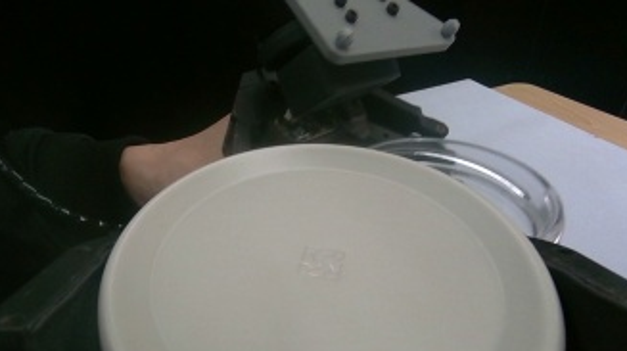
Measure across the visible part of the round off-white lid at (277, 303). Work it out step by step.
Actual span ≈ 7.5 cm
Endpoints: (100, 303), (557, 303)
Span in pixels = 557 − 100 = 457 px
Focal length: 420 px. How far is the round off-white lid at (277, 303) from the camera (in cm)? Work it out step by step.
Distance from the camera = focal length × actual span / span in pixels = 420 × 7.5 / 457 = 6.9 cm
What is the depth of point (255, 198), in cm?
8.8
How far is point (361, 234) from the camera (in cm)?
8.1
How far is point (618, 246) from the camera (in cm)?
31.3
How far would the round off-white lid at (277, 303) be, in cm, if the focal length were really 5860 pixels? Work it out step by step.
Distance from the camera = focal length × actual span / span in pixels = 5860 × 7.5 / 457 = 96.2 cm
